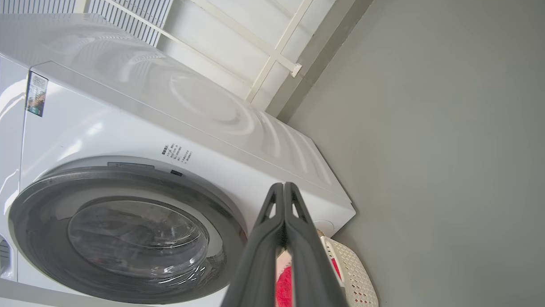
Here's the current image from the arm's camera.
Range to the spot at pixel [88, 246]? Tell me briefly. I'd say 492 mm.
Range to the spot at pixel [456, 116]? Tell me briefly. I'd say 469 mm.
Range to the spot at pixel [235, 150]? Tell me briefly. I'd say 460 mm.
Range to the spot at pixel [113, 221]? Tell me briefly. I'd say 476 mm.
Range to the spot at pixel [464, 250]? Tell me briefly. I'd say 350 mm.
Range to the spot at pixel [419, 90]? Tell me briefly. I'd say 587 mm.
